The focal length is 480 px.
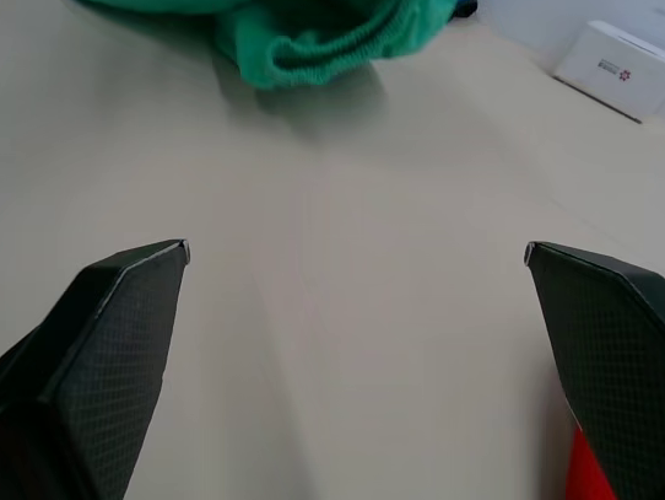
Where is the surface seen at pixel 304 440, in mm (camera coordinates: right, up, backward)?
(-9, -59, -150)

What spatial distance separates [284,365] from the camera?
6.64 inches

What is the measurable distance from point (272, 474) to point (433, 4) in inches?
9.60

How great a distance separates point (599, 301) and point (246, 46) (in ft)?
0.857

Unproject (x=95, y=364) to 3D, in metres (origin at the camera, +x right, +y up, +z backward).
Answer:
(-0.031, -0.015, -0.062)

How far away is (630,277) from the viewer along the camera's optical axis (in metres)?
0.071

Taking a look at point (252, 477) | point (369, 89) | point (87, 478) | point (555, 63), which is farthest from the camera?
point (555, 63)

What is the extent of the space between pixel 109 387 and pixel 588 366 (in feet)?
0.241

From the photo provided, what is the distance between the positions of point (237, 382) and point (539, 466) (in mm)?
110

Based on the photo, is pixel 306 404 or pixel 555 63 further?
pixel 555 63

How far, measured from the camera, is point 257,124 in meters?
0.289

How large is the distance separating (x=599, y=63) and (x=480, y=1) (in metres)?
0.223

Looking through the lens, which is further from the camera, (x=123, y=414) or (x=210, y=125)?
(x=210, y=125)

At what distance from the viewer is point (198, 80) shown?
0.308 metres

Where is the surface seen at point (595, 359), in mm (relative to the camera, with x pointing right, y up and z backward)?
(42, -17, -76)

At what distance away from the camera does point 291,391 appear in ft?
0.531

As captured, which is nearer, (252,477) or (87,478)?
(87,478)

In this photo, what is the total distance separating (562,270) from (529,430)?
0.113m

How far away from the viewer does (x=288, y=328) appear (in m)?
0.181

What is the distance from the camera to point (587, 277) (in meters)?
0.080

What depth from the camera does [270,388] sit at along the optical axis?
16.1cm

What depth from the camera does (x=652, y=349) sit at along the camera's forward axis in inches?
2.50

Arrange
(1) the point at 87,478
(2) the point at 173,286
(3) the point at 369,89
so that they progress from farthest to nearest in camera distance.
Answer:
(3) the point at 369,89
(2) the point at 173,286
(1) the point at 87,478
